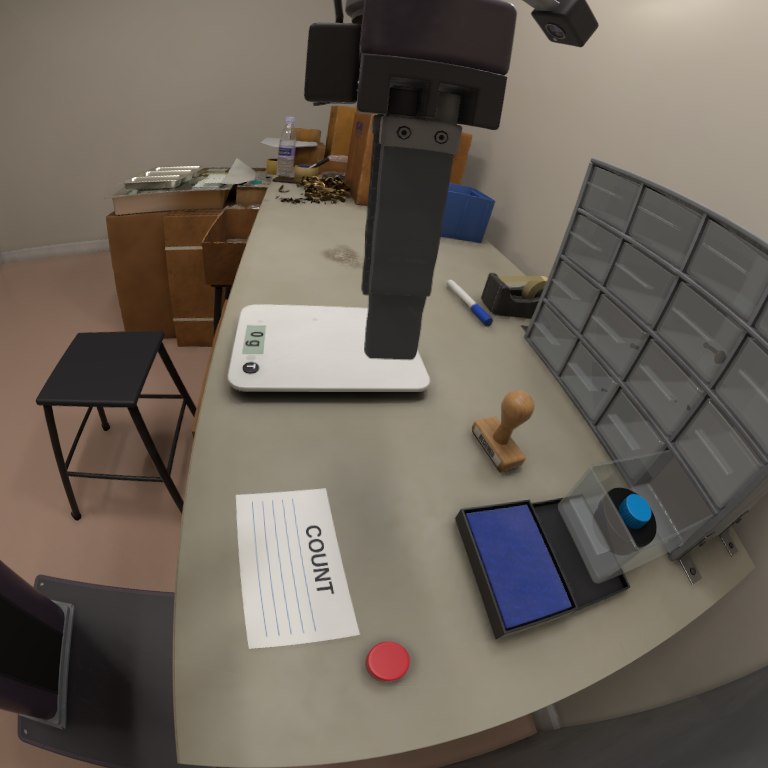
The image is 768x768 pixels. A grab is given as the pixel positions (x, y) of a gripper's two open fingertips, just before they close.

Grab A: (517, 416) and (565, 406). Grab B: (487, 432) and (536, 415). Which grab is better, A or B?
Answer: B

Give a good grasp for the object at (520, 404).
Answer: [[485, 395], [538, 444]]

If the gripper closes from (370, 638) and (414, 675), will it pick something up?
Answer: Yes

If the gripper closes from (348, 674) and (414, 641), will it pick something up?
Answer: Yes

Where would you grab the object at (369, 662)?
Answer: [[361, 637], [411, 689]]

